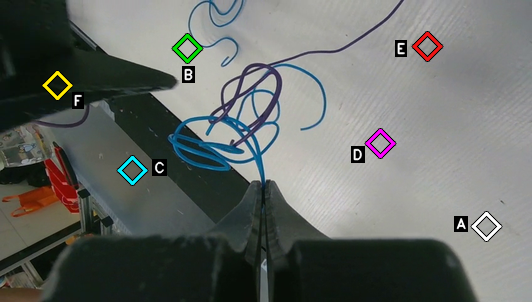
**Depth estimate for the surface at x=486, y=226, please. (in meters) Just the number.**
0.231

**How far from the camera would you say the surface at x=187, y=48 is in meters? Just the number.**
0.354

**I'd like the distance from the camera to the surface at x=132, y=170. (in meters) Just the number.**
0.592

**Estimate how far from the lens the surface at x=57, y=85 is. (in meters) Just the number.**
0.153

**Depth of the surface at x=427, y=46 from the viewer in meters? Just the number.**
0.208

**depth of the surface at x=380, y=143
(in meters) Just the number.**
0.256

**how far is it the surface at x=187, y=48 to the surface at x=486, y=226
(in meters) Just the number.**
0.378

